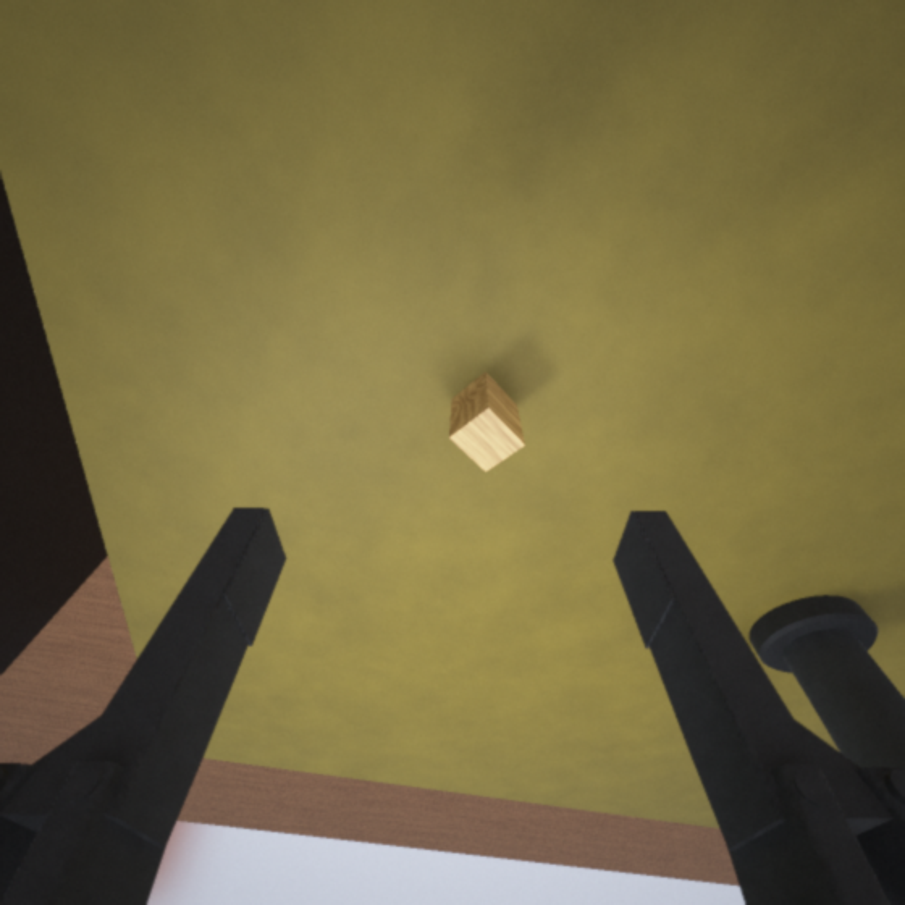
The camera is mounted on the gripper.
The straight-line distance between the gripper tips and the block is 101 mm.
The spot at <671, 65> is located 203 mm from the end effector's fingertips.
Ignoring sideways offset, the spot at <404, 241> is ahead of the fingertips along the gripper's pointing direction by 143 mm.
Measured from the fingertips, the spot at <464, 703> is 439 mm away.
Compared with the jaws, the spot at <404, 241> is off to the left.
